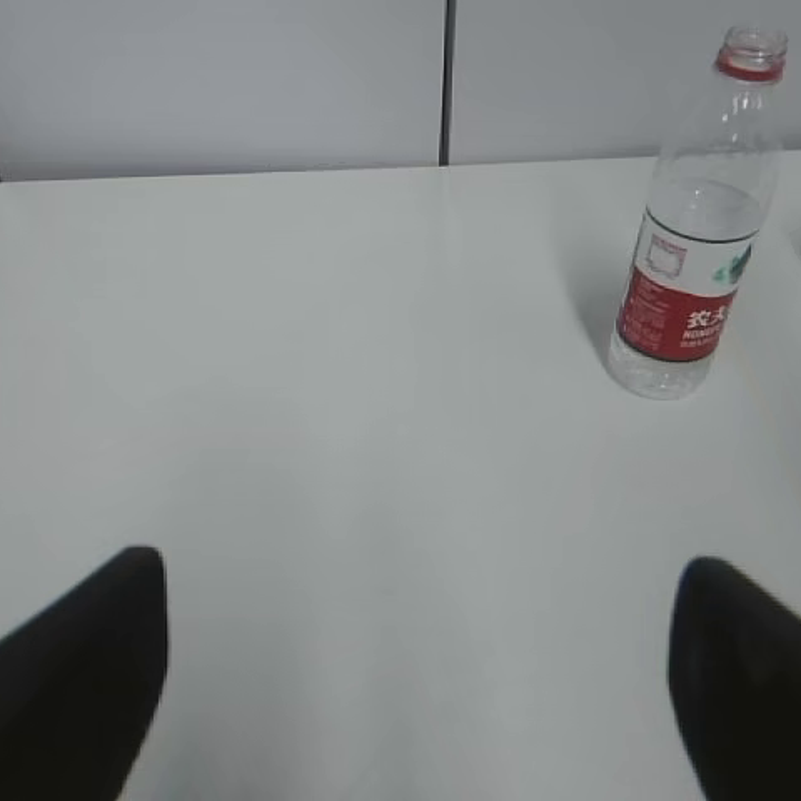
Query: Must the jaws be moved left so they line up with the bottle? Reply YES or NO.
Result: NO
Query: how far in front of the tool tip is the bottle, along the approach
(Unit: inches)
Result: 12.9
